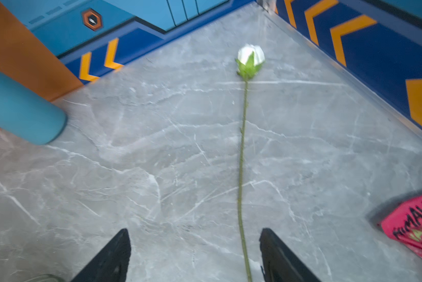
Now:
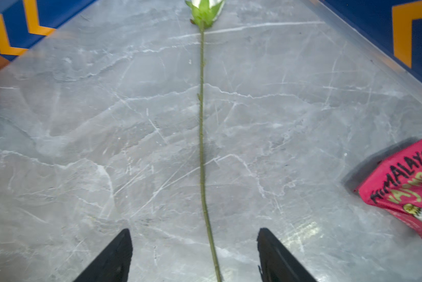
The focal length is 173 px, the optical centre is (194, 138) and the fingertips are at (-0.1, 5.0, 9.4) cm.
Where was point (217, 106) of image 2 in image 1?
[254, 139]
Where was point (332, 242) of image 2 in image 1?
[358, 270]
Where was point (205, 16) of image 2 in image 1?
[249, 71]
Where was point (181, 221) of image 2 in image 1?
[219, 231]
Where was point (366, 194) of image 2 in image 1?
[388, 229]
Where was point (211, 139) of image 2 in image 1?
[248, 165]
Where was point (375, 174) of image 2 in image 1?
[396, 212]
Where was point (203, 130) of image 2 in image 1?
[242, 157]
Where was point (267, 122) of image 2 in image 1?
[297, 158]
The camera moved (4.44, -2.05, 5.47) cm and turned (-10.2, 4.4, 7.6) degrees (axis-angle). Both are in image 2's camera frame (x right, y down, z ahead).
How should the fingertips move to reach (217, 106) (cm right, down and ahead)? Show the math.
In image 1: (254, 139)
Lens distortion: small
With the camera's turn undone = (254, 139) rotated by (10.2, -4.4, -7.6) degrees = (238, 101)
Shift in x = 238 - 217 = 21 px
Pixels from centre = 238 - 194 = 44 px
Depth = (focal length · move right - pixels from centre · move ahead) / shift = (173 · 4.44 - 44 · 5.47) / 21 = (768.12 - 240.68) / 21 = 527.44 / 21 = 25.1 cm
Right of the camera ≈ 3.3 cm
Down from the camera ≈ -4.3 cm
Offset = (right, down, depth) - fingertips = (3.3, -4.3, 25.1) - (-0.1, 5.0, 9.4) = (3.4, -9.3, 15.7) cm
Between the fingers? no
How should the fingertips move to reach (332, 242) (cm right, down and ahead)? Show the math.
In image 1: (358, 270)
Lens distortion: small
With the camera's turn undone = (358, 270) rotated by (10.2, -4.4, -7.6) degrees = (332, 203)
Shift in y = 203 - 242 = -39 px
Pixels from centre = 203 - 138 = 65 px
Depth = (focal length · move down - pixels from centre · move ahead) / shift = (173 · (-2.05) - 65 · 5.47) / (-39) = (-354.65 - 355.55) / (-39) = -710.2 / (-39) = 18.2 cm
Right of the camera ≈ 14.6 cm
Down from the camera ≈ 10.3 cm
Offset = (right, down, depth) - fingertips = (14.6, 10.3, 18.2) - (-0.1, 5.0, 9.4) = (14.7, 5.3, 8.8) cm
Between the fingers? no
